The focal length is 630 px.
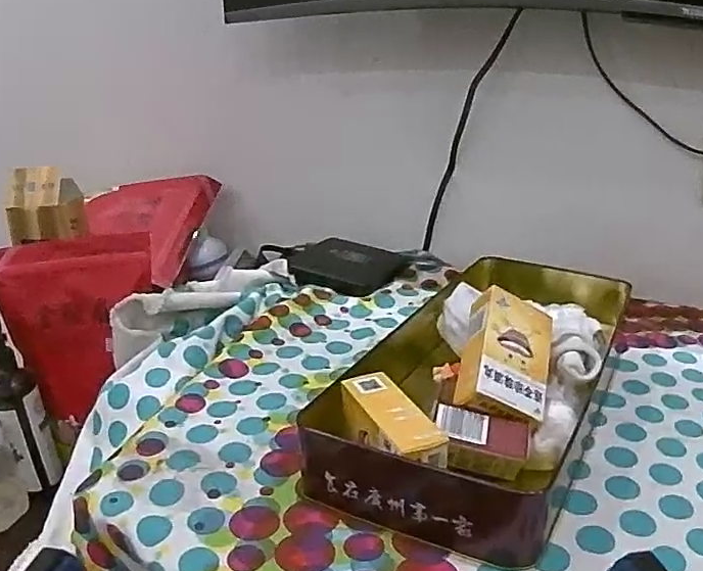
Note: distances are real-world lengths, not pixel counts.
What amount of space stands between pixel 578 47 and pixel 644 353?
0.321m

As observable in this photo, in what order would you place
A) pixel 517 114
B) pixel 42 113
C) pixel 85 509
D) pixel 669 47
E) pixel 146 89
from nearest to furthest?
pixel 85 509 < pixel 669 47 < pixel 517 114 < pixel 146 89 < pixel 42 113

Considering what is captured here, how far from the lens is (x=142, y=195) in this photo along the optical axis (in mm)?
795

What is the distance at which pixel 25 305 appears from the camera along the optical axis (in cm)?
57.0

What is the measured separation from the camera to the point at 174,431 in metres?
0.447

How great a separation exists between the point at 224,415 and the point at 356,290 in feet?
0.794

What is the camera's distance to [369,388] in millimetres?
384

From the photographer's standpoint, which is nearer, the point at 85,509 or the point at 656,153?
the point at 85,509

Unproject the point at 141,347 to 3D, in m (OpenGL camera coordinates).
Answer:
(-0.205, -0.058, -0.588)

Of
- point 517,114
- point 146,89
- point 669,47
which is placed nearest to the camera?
point 669,47

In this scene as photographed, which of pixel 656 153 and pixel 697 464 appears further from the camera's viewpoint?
pixel 656 153

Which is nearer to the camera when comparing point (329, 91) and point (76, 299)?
point (76, 299)

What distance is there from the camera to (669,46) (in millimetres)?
557

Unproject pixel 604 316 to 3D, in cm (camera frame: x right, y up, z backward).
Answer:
(24.4, -2.5, -57.4)

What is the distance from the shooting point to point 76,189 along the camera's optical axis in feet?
2.151

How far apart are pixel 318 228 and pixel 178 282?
188 mm

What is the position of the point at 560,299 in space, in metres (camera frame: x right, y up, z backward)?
(0.204, -0.011, -0.593)

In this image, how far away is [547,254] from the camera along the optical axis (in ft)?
2.268

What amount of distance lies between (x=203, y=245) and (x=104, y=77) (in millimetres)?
317

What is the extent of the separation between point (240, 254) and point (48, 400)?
314 mm

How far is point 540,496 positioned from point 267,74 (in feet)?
2.043

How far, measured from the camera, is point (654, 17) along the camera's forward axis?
0.480 m

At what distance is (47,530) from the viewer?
490 millimetres
